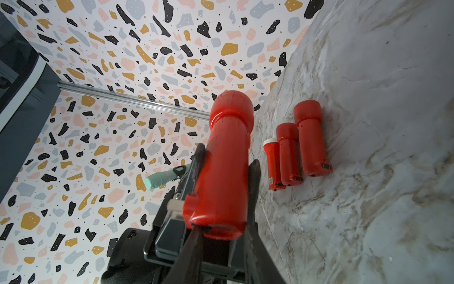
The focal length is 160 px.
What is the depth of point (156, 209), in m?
0.672
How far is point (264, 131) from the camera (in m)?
0.581
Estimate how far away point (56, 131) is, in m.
0.720
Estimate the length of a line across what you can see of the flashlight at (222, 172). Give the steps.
True span: about 12.1 cm
Opposite edges: (209, 238), (240, 92)
Span in the image = sqrt((240 - 209)^2 + (238 - 92)^2) = 149 px
